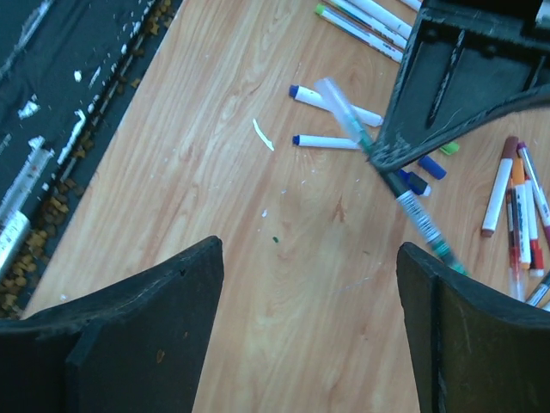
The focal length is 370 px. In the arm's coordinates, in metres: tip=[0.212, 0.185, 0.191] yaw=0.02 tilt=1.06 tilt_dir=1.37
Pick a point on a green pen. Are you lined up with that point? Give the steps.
Green pen: pixel (414, 208)
Spot straight below the gripper: (244, 252)
Offset right in the picture ≈ 0.071 m
Offset up in the picture ≈ 0.023 m
Picture right, in the arm's axes = (cos(yaw), sin(yaw)) = (cos(0.02), sin(0.02)) = (1.000, 0.020)
Picture up, in the arm's axes = (-sin(yaw), cos(yaw)) = (-0.020, 1.000)
Move = offset right · picture right + offset up · picture up = 0.071 · (1.000, 0.020) + 0.023 · (-0.020, 1.000) = (0.071, 0.024) m
Target = tip + move = (0.212, 0.185) + (0.071, 0.024) = (0.283, 0.209) m
Length of the move = √(0.071² + 0.024²) = 0.075 m
Lined up (within 0.02 m)? 0.075 ≥ 0.02, so no
